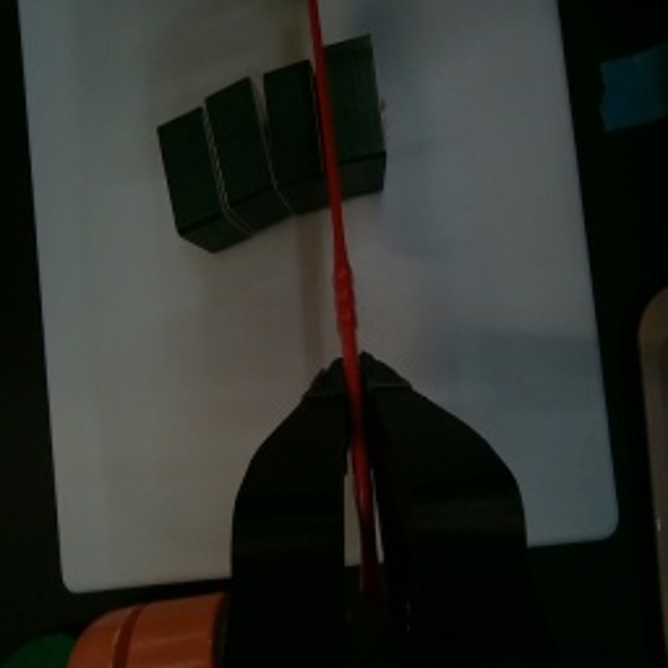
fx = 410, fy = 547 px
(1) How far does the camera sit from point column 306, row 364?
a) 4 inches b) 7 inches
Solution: b
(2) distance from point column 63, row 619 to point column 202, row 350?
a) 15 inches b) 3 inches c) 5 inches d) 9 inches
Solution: c
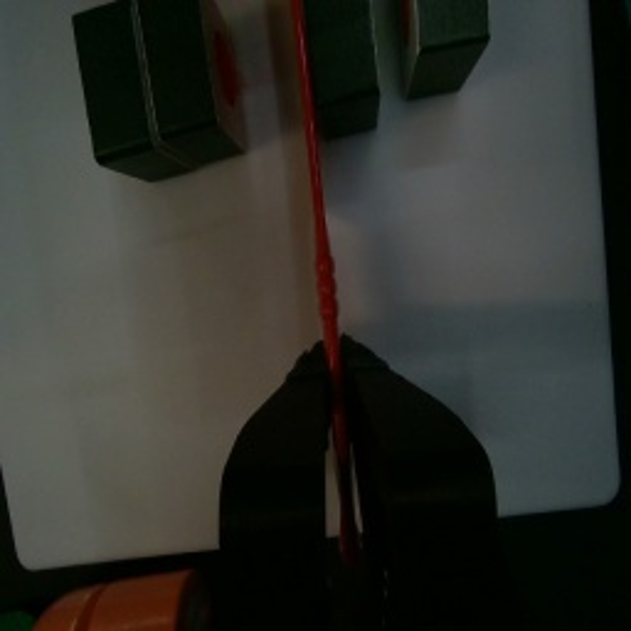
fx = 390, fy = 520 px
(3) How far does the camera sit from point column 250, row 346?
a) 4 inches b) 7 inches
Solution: b
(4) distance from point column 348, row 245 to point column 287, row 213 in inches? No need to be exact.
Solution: 1 inch.
